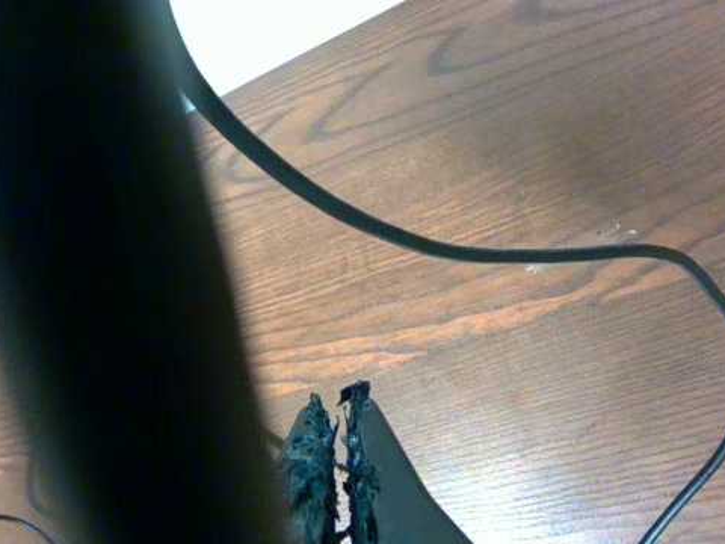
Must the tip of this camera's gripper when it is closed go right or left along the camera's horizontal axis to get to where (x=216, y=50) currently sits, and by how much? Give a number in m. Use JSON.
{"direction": "left", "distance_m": 0.145}

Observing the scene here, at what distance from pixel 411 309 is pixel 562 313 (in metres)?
0.118

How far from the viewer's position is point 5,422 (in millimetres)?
554

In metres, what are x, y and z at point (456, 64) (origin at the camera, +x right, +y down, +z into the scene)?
(0.089, -0.197, 0.470)

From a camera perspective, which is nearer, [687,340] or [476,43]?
[687,340]

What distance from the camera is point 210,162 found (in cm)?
54.2

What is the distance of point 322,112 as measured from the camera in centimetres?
50.8

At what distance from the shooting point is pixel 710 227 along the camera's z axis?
37.1 cm

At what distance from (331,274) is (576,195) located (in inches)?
8.55

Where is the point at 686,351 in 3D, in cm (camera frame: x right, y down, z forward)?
(22.5, 5.5, 35.7)

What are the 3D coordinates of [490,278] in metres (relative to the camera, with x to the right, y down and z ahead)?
(0.104, 0.006, 0.412)

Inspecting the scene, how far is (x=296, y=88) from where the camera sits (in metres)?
0.527

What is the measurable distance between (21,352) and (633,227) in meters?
0.665

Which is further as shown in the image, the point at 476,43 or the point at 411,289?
the point at 476,43

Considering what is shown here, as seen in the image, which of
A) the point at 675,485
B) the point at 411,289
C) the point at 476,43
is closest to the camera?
the point at 675,485

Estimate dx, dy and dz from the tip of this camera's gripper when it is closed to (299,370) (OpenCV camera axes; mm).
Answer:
(-51, 56, 352)

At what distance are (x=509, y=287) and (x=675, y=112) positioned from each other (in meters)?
0.186

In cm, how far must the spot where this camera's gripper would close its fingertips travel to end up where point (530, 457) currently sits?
32.3

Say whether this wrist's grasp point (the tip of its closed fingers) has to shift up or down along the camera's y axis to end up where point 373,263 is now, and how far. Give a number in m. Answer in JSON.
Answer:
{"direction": "up", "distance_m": 0.042}

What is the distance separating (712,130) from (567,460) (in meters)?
0.269

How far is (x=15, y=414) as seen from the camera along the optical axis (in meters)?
0.550

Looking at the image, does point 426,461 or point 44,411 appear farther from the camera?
point 44,411

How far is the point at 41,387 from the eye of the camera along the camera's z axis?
1.792 feet

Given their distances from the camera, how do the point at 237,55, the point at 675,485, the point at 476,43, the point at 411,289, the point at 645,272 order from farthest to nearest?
the point at 237,55
the point at 476,43
the point at 411,289
the point at 645,272
the point at 675,485

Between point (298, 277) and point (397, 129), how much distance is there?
6.75 inches

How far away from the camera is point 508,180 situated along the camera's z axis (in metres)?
0.427

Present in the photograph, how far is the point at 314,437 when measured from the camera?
0.085m
